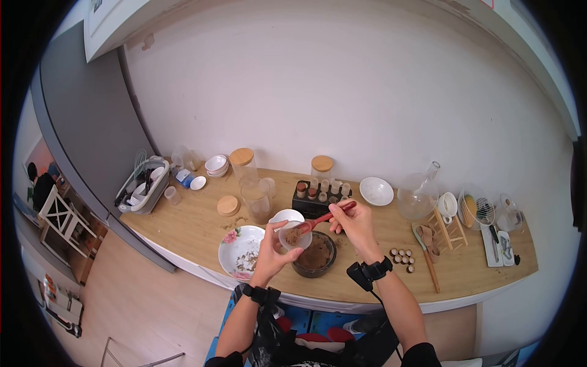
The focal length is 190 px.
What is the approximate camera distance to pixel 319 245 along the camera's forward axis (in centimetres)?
57.3

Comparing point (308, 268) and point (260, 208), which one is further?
point (260, 208)

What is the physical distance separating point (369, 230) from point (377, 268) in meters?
0.075

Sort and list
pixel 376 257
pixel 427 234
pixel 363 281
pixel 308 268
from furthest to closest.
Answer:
pixel 427 234, pixel 308 268, pixel 363 281, pixel 376 257

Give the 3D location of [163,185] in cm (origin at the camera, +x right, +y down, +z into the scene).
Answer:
(-68.7, 0.6, 76.9)

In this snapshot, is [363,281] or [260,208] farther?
[260,208]

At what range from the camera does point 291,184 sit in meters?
0.834

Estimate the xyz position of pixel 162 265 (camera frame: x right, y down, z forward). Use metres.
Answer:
(-1.025, 0.603, 1.029)

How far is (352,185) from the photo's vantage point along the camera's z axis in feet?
2.492

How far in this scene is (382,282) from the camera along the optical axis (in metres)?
0.308

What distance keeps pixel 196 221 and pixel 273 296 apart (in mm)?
485

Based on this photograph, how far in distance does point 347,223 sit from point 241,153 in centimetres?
54.3

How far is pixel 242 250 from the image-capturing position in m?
0.610

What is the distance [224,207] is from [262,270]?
0.428 metres

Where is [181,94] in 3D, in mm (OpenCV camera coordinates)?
(-1254, -954, 1536)

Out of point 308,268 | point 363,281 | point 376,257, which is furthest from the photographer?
point 308,268

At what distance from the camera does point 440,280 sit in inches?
18.79

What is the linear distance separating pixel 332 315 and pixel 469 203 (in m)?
0.960

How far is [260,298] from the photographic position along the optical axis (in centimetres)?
35.2

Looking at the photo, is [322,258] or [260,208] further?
[260,208]

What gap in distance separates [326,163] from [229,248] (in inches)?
19.10

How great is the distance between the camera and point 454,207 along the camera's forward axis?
0.601 meters

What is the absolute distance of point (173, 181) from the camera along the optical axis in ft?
2.711
